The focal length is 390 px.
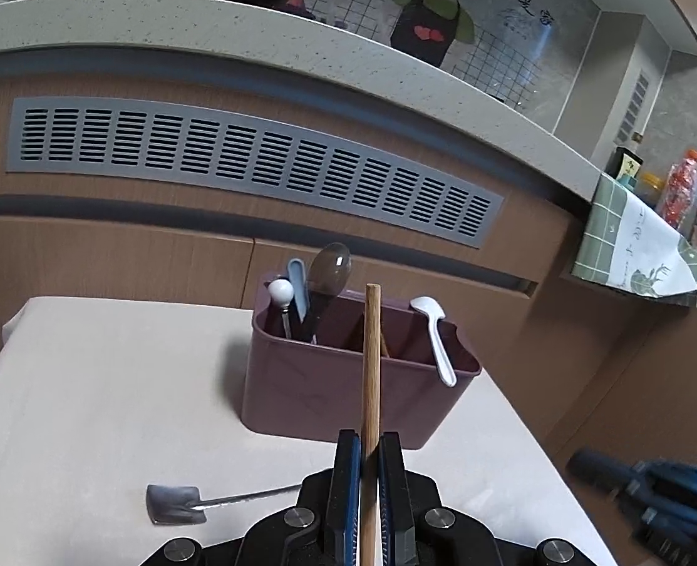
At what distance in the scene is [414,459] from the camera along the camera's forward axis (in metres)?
0.32

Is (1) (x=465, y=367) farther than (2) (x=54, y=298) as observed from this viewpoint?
No

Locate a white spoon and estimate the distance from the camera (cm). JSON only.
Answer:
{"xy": [438, 349], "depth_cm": 29.9}

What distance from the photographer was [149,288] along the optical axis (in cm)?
39.9

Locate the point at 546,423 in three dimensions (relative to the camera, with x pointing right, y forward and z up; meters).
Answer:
(0.513, 0.851, -0.350)

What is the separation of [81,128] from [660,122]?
4.645 feet

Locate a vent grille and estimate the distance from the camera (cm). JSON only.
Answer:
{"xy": [240, 168], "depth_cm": 36.9}

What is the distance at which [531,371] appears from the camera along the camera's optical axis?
696mm

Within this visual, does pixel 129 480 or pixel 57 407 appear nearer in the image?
pixel 129 480

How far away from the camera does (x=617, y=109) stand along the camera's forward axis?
862 mm

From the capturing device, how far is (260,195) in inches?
15.38

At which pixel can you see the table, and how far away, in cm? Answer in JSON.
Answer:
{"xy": [83, 418], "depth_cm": 24.4}

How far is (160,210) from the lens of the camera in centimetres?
37.0

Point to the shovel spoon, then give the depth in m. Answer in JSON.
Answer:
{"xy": [174, 504], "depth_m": 0.212}

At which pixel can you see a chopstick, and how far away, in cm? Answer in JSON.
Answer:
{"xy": [371, 368], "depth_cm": 12.0}

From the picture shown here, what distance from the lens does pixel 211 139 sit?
1.132 feet

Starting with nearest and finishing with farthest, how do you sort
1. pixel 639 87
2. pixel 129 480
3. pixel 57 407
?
pixel 129 480, pixel 57 407, pixel 639 87

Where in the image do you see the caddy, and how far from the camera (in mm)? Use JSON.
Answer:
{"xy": [302, 393], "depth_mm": 282}

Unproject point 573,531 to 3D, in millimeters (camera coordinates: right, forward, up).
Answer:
(232, 282, -247)

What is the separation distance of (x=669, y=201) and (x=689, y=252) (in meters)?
0.25

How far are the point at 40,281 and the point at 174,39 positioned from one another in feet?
0.98

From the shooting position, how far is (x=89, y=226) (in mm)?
343
